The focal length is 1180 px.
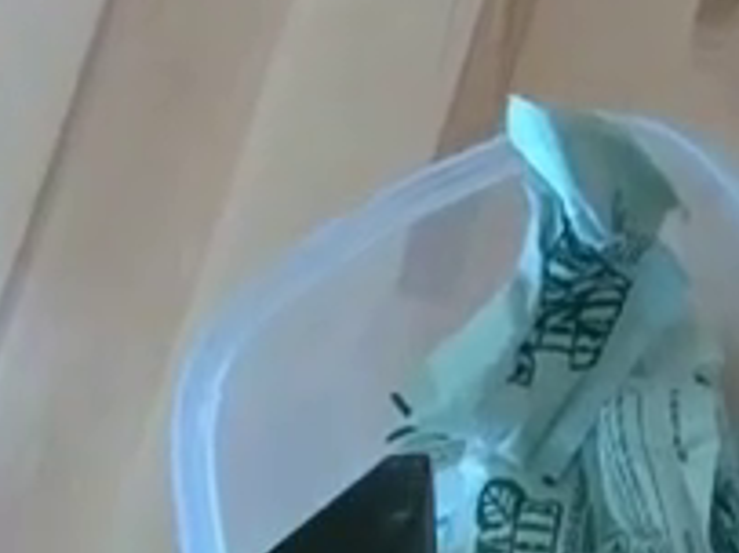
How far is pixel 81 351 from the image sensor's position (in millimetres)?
248

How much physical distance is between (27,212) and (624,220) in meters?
0.164

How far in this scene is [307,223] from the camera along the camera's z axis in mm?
235

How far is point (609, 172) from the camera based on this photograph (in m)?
0.140

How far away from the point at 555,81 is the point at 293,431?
0.266 ft

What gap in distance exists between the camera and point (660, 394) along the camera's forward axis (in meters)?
0.155

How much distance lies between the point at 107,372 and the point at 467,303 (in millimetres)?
78

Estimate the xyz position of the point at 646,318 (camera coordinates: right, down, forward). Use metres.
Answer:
(0.037, 0.006, 0.154)

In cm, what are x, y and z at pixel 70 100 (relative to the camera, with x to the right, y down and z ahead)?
(-6.6, -4.0, 27.5)

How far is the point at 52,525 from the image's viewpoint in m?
0.237

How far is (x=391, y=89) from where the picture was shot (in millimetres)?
237

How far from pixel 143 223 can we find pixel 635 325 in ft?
0.423

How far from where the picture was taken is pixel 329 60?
9.68 inches

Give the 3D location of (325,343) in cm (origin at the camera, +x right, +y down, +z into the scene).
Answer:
(-0.8, 1.3, 22.3)

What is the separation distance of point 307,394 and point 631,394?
0.261 feet

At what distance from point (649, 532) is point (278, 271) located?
10.0cm

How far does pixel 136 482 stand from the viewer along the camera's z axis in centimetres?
23.1

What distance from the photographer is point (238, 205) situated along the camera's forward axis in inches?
9.57
